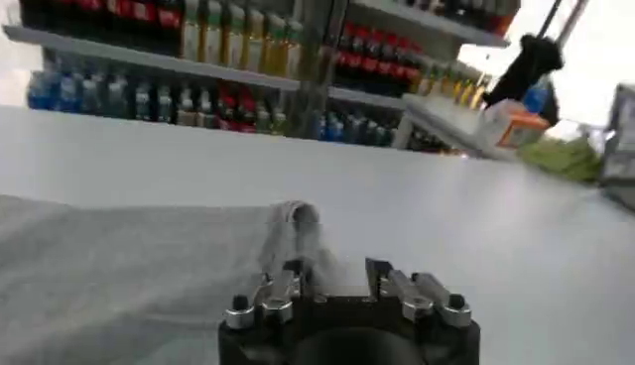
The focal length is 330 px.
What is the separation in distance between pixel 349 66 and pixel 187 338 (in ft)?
4.214

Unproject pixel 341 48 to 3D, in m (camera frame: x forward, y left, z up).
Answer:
(1.282, -0.092, 0.544)

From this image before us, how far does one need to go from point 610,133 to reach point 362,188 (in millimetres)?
722

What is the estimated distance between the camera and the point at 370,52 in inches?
52.69

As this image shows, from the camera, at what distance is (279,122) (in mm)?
1340

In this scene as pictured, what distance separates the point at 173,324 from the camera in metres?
0.216

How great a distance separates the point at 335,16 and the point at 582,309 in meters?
1.025

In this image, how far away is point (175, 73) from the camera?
133.3cm

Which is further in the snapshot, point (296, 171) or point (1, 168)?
point (296, 171)

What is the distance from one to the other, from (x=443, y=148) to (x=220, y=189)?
1.529 meters

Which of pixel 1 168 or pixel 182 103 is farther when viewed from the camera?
pixel 182 103

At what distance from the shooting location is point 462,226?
1.475ft

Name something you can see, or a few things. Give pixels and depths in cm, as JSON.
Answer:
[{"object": "grey T-shirt", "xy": [118, 268], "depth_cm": 24.3}]

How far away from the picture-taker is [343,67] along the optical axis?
4.377 feet

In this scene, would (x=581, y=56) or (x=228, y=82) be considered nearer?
(x=228, y=82)

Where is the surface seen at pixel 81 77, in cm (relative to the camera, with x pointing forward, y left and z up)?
(114.5, 83.5, 38.4)

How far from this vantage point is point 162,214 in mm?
304

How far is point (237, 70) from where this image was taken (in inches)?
46.15
